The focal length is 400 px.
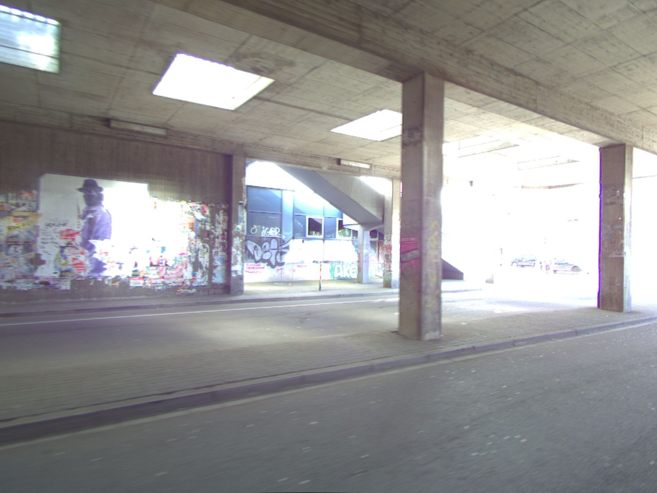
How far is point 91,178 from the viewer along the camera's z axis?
10994 mm

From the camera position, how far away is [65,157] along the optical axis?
10.6 meters

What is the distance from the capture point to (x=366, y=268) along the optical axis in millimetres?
21288

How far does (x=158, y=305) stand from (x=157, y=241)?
212 cm

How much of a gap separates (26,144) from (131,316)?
5.49 m

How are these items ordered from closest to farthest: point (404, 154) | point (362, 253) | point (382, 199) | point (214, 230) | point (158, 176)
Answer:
point (404, 154) → point (158, 176) → point (214, 230) → point (382, 199) → point (362, 253)

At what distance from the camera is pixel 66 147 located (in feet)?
34.9

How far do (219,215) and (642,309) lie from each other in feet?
39.1

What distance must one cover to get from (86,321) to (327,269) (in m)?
12.7

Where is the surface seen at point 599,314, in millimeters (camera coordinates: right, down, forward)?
(6173, 1480, 9564)

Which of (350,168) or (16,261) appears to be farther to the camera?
(350,168)

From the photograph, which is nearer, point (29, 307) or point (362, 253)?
point (29, 307)

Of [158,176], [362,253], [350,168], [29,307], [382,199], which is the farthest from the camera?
[362,253]

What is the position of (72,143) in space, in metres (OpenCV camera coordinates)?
(-6.98, -2.70, 10.69)

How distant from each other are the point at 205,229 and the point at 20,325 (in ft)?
20.1

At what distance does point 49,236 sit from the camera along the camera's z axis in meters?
10.4

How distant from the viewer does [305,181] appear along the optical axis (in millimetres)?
16942

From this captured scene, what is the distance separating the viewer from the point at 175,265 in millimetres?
12327

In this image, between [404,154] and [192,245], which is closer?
[404,154]

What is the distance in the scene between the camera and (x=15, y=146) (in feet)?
32.7

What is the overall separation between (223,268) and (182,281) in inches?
54.0

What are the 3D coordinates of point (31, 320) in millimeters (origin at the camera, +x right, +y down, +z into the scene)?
(-6106, 1466, 7987)

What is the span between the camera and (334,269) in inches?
791
